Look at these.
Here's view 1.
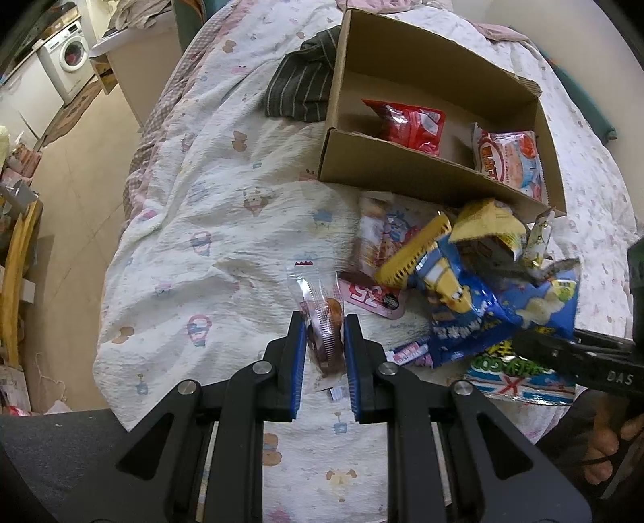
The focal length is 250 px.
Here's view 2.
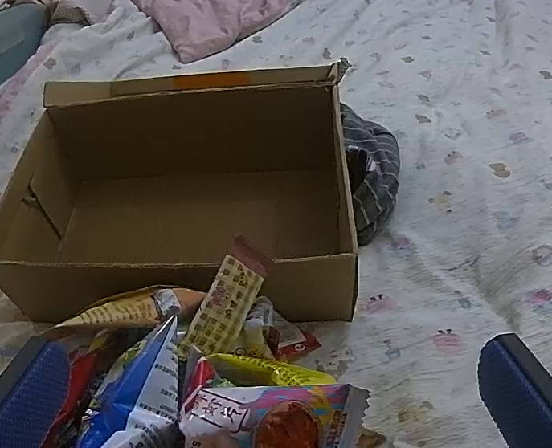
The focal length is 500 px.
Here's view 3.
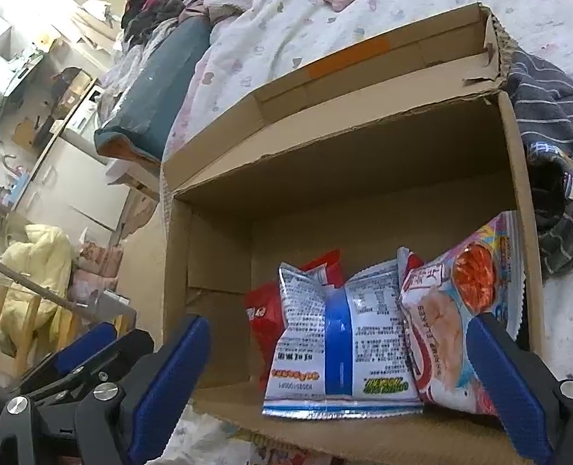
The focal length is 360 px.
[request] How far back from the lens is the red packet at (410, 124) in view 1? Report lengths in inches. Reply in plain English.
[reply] The photo places the red packet at (410, 124) in view 1 at a depth of 8.5 inches.
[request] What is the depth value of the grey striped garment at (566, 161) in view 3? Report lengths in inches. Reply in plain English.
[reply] As far as I can tell, the grey striped garment at (566, 161) in view 3 is 6.6 inches from the camera.
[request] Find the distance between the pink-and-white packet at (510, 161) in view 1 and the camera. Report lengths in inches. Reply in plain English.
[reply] From the lens, the pink-and-white packet at (510, 161) in view 1 is about 8.6 inches away.
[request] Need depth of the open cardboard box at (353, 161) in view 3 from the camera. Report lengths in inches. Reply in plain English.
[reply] From where the picture was taken, the open cardboard box at (353, 161) in view 3 is about 9.2 inches away.
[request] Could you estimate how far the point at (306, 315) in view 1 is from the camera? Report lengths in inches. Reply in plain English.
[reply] From where the picture was taken, the point at (306, 315) in view 1 is about 4.6 inches away.
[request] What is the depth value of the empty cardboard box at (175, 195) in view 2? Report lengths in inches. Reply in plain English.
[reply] The empty cardboard box at (175, 195) in view 2 is at a depth of 19.2 inches.
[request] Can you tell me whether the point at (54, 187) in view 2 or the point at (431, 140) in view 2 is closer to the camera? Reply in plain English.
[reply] Checking the point at (54, 187) in view 2 against the point at (431, 140) in view 2, the one with less depth is the point at (54, 187) in view 2.
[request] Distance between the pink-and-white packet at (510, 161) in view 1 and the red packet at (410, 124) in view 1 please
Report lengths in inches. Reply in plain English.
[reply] A string stretched from the pink-and-white packet at (510, 161) in view 1 to the red packet at (410, 124) in view 1 would measure 5.4 inches.
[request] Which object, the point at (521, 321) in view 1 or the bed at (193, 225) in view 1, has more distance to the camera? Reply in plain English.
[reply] Between the point at (521, 321) in view 1 and the bed at (193, 225) in view 1, the object deeper in the scene is the bed at (193, 225) in view 1.
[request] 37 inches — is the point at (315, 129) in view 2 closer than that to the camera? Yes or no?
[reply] yes
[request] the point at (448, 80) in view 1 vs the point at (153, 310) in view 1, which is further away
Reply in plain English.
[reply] When the point at (448, 80) in view 1 and the point at (153, 310) in view 1 are compared by camera distance, the farther is the point at (448, 80) in view 1.
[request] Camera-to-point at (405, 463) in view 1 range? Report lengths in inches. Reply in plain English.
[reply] The point at (405, 463) in view 1 has a depth from the camera of 1.6 inches.
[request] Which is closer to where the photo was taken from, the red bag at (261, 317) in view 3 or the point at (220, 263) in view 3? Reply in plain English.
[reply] Comparing the red bag at (261, 317) in view 3 with the point at (220, 263) in view 3, the nearer to the camera is the red bag at (261, 317) in view 3.
